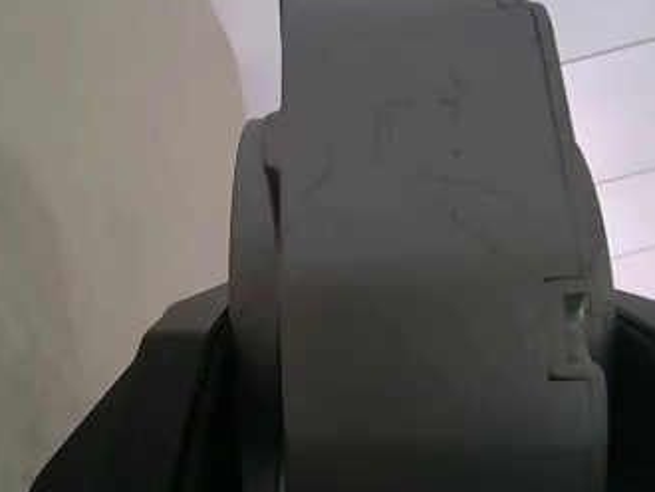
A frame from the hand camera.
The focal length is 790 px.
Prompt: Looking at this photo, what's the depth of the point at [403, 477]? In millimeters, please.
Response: around 73mm

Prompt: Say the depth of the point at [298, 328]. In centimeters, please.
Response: around 7.5cm

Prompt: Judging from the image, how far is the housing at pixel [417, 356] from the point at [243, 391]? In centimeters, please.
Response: around 2.0cm

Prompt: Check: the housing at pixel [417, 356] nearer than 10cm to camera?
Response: yes

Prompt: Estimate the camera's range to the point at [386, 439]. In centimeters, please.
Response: around 7.3cm

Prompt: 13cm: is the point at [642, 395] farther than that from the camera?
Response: no

